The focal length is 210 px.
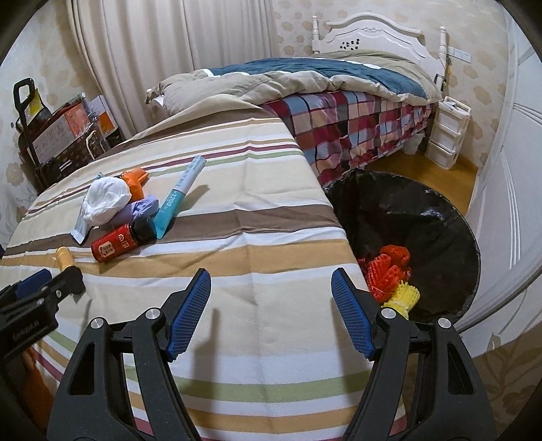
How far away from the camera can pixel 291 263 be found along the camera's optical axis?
145 mm

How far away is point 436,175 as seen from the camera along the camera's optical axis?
1.212 metres

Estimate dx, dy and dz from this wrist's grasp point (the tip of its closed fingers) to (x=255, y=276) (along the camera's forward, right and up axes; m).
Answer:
(0.011, -0.012, -0.003)

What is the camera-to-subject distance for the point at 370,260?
0.325 m

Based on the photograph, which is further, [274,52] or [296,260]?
[274,52]

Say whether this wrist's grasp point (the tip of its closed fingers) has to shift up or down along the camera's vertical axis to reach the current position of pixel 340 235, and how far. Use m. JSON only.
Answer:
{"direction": "up", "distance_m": 0.024}

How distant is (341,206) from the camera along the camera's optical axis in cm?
32.1

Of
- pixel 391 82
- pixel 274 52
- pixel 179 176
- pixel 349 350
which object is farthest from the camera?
pixel 274 52

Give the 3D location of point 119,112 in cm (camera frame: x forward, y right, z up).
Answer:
(131.0, -136.3, 95.1)

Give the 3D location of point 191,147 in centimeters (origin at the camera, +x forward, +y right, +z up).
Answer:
(29.9, -12.6, 11.3)

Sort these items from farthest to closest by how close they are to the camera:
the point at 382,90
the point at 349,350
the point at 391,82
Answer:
the point at 391,82 → the point at 382,90 → the point at 349,350

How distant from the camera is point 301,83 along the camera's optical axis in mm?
491

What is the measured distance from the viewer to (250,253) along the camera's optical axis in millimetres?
153

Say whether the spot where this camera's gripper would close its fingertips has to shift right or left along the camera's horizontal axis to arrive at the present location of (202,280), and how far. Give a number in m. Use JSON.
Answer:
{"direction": "left", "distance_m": 0.038}

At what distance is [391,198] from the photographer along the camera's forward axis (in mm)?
327

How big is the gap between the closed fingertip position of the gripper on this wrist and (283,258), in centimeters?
2.2

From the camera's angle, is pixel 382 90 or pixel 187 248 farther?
pixel 382 90

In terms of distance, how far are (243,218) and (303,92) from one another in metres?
0.523

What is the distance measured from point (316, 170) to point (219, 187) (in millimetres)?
538

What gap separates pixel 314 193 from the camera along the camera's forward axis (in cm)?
19.3

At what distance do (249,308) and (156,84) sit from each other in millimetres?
2084

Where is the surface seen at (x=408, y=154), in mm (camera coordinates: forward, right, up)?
(1392, 1120, 534)

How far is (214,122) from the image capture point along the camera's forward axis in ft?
1.175

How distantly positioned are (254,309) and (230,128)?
0.304m

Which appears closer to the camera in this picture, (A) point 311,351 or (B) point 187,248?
(A) point 311,351

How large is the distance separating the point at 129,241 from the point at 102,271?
0.047 meters

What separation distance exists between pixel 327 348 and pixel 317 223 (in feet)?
0.321
